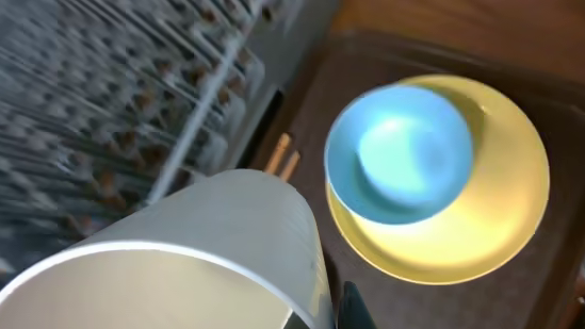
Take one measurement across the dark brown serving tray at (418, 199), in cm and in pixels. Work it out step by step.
Real size ≈ 30.4 cm
Opposite edges: (264, 139), (579, 263)
Size in the image = √((579 − 264)² + (263 − 139)²) = 339 px
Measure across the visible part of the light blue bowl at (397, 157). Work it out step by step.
Real size ≈ 12.1 cm
Opposite edges: (398, 85), (398, 224)
Size in the image = 224 − 85 = 139 px
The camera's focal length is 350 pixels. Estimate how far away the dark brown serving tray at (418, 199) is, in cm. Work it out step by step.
Distance = focal length × real size ÷ size in the image = 350 × 30.4 ÷ 339 = 31.4 cm
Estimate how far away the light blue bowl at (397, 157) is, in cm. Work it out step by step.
Distance = focal length × real size ÷ size in the image = 350 × 12.1 ÷ 139 = 30.5 cm
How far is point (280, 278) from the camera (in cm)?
7.4
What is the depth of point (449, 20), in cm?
34.5
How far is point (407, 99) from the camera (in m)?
0.310
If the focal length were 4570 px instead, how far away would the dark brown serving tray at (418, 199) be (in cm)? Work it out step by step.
Distance = focal length × real size ÷ size in the image = 4570 × 30.4 ÷ 339 = 409.8 cm
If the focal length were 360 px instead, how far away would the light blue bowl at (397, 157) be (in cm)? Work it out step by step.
Distance = focal length × real size ÷ size in the image = 360 × 12.1 ÷ 139 = 31.3 cm
